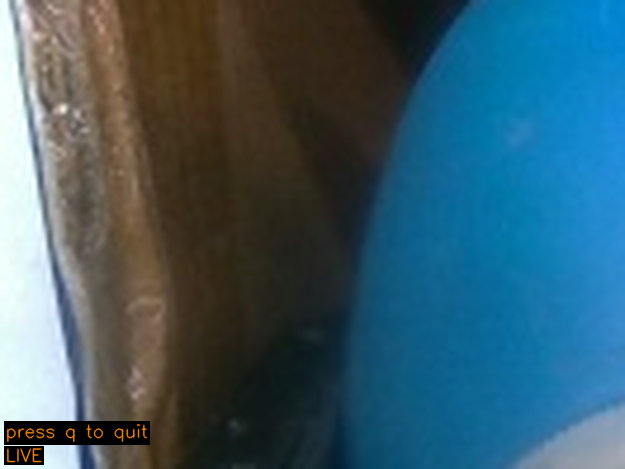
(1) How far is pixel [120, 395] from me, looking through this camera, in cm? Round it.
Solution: about 7 centimeters
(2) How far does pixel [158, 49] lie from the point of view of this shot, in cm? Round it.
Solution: about 9 centimeters
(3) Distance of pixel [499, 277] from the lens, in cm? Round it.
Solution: about 7 centimeters
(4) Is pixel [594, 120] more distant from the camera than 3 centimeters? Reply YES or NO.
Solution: YES
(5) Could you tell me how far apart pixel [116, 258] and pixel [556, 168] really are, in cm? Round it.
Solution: about 3 centimeters
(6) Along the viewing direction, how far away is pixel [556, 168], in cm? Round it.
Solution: about 7 centimeters
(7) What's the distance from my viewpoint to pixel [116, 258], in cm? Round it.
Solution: about 8 centimeters
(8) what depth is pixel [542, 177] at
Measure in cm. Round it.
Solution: about 7 centimeters
